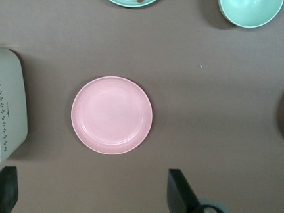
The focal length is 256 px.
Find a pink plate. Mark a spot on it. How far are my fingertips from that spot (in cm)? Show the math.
Where the fingertips would meet: pixel (92, 182), depth ≈ 16.4 cm
Pink plate: pixel (112, 115), depth ≈ 64.1 cm
Ahead = object depth - fingertip depth = 64.1 - 16.4 = 47.7 cm
Right of the fingertips ≈ 1.8 cm
Down from the fingertips ≈ 1.1 cm
Distance = √(ahead² + right² + down²) = √(47.7² + 1.8² + 1.1²) = 47.7 cm
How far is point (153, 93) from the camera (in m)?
0.630
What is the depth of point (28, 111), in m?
0.654
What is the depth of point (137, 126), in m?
0.641
